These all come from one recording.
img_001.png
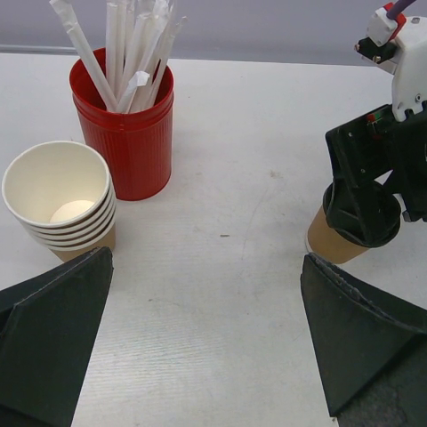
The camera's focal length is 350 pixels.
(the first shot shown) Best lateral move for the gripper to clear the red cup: right.
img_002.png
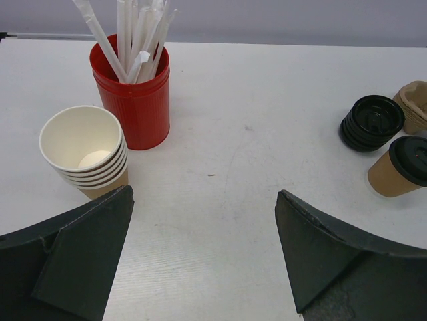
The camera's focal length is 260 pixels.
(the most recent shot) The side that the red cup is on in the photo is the left.
